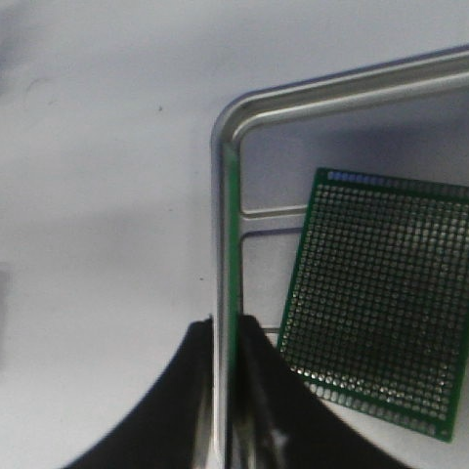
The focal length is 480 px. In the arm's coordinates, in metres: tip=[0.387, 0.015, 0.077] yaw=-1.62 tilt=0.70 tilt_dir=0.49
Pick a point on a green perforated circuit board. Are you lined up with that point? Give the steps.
Green perforated circuit board: pixel (376, 327)
Going straight down, the gripper lands at: (298, 346)
Error right in the picture: about 0.028 m
Error up in the picture: about 0.006 m
Picture right, in the arm's axes = (cos(yaw), sin(yaw)) = (cos(-1.62), sin(-1.62)) = (-0.049, -0.999)
Picture up, in the arm's axes = (-sin(yaw), cos(yaw)) = (0.999, -0.049)
Move = error right * picture right + error up * picture up = 0.028 * (-0.049, -0.999) + 0.006 * (0.999, -0.049) = (0.005, -0.028) m
Target = tip + move = (0.387, 0.015) + (0.005, -0.028) = (0.392, -0.013) m
Length of the move = sqrt(0.005^2 + (-0.028)^2) = 0.028 m
Lined up (within 0.02 m)? 0.028 >= 0.02, so no
